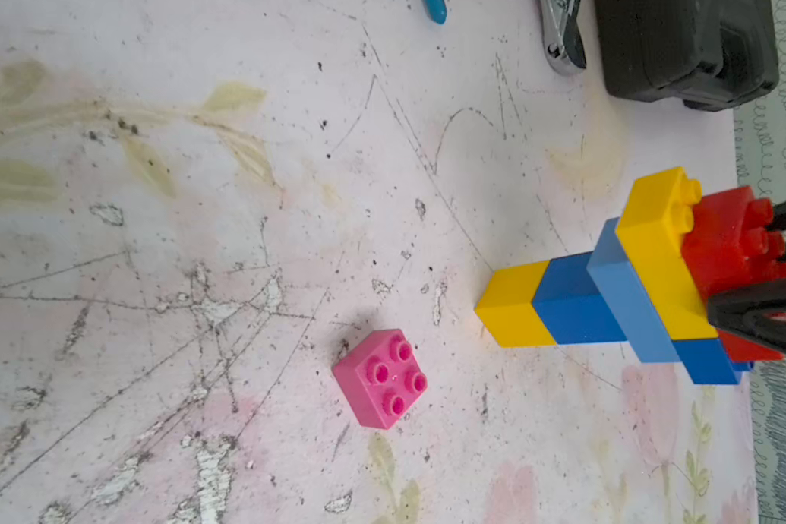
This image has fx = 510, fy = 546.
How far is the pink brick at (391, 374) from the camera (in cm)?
22.9
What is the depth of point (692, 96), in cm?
44.8
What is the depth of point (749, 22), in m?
0.440
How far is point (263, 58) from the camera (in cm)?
21.9
